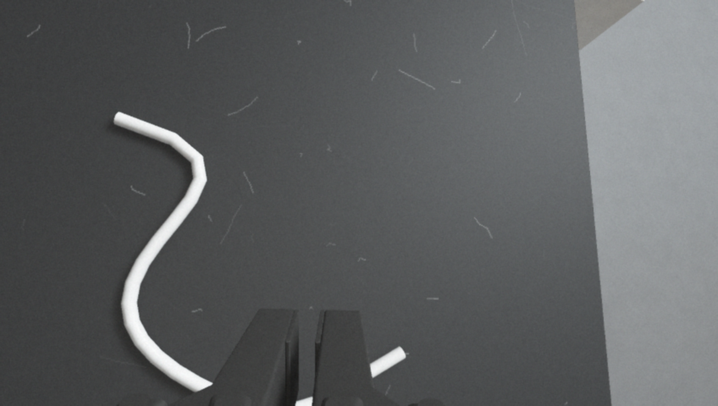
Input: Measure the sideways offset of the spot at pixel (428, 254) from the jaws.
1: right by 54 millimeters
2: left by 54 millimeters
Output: 1: right by 54 millimeters
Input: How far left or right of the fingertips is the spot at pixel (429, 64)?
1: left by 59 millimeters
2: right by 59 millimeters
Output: 2: right by 59 millimeters
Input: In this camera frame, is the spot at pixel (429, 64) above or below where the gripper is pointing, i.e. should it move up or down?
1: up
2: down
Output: 1: up
